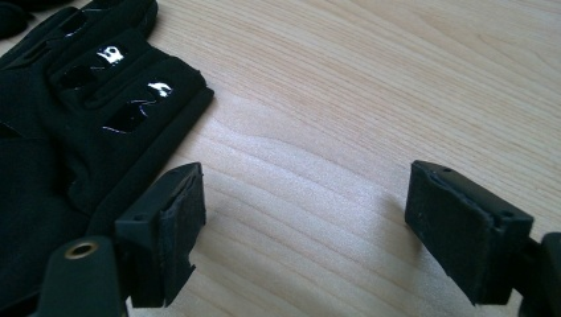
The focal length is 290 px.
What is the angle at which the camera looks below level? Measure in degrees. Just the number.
63

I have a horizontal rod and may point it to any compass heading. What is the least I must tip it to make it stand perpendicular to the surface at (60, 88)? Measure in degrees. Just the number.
86

